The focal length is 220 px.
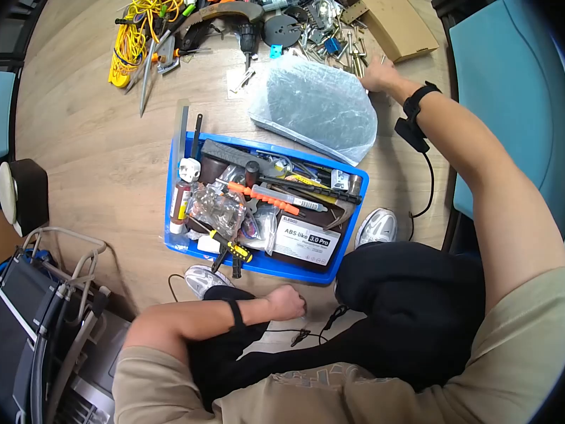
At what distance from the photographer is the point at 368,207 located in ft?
1.797

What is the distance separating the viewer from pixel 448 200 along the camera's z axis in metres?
0.540

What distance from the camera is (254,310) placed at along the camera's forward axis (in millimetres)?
420

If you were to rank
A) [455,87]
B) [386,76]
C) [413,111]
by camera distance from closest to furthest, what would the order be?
1. [413,111]
2. [386,76]
3. [455,87]

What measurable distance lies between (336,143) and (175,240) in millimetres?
438

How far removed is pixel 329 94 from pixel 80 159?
0.809m

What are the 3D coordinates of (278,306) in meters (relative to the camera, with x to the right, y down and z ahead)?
(-0.008, 0.208, 0.450)

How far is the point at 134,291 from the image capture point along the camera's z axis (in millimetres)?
652

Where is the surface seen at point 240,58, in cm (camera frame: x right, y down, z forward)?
(-9.8, -37.9, 42.9)

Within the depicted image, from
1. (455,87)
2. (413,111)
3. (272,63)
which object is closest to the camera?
(413,111)

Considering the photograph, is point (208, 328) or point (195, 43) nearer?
point (208, 328)

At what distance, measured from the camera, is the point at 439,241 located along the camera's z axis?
0.581m

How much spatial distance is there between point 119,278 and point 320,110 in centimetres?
88.3

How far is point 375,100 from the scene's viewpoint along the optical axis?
461mm

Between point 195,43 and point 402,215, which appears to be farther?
point 402,215

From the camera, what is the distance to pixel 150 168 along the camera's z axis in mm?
514

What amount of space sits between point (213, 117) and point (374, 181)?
1.432 feet

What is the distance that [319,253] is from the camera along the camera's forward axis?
0.476 meters

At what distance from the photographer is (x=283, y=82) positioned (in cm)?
36.0

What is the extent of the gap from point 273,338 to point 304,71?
81.7cm

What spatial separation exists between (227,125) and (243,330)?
0.487 meters

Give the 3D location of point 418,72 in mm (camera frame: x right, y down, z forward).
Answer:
(386, -385, 419)

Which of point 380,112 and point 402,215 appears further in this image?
point 402,215
